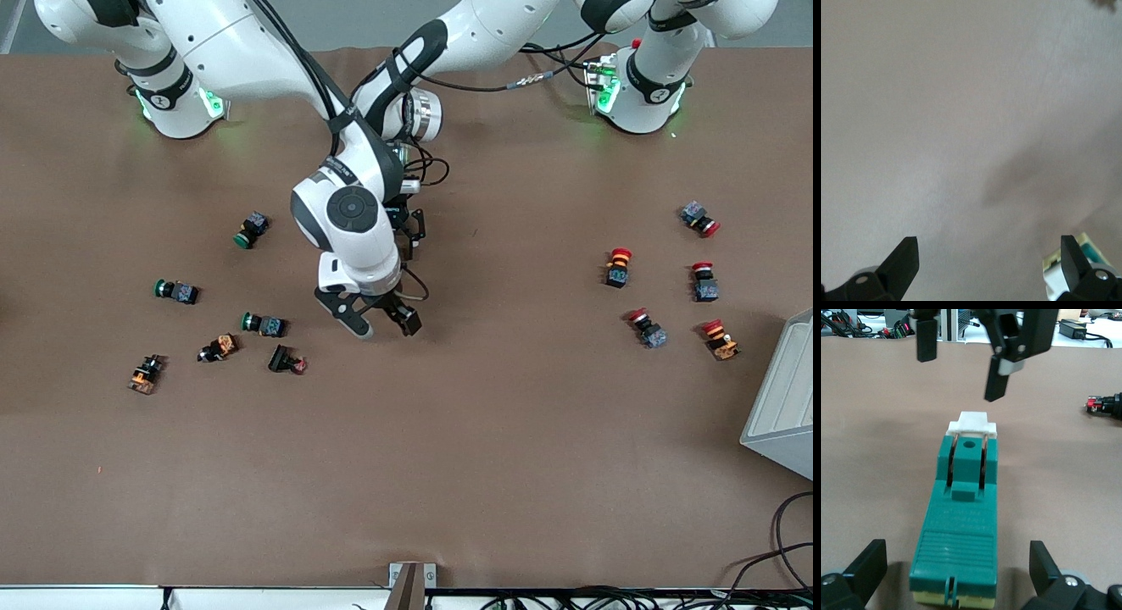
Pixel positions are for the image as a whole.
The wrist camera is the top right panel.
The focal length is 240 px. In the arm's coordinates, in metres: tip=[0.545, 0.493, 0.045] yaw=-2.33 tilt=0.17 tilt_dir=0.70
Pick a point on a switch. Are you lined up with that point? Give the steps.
Switch: at (1056, 280)
Where the gripper would land: (1001, 216)
Error right in the picture ≈ 0.046 m
Error up in the picture ≈ -0.041 m
Picture right, in the arm's axes = (cos(yaw), sin(yaw)) = (cos(-2.33), sin(-2.33)) = (-0.688, -0.725)
Picture up, in the arm's axes = (-sin(yaw), cos(yaw)) = (0.725, -0.688)
Move = error right × picture right + error up × picture up = 0.046 × (-0.688, -0.725) + (-0.041) × (0.725, -0.688) = (-0.061, -0.005) m
Goal = tip + move = (0.545, 0.493) + (-0.061, -0.005) = (0.484, 0.488) m
Distance to move = √((-0.061)² + (-0.005)²) = 0.061 m
Lined up (within 0.02 m)? 0.061 ≥ 0.02, so no
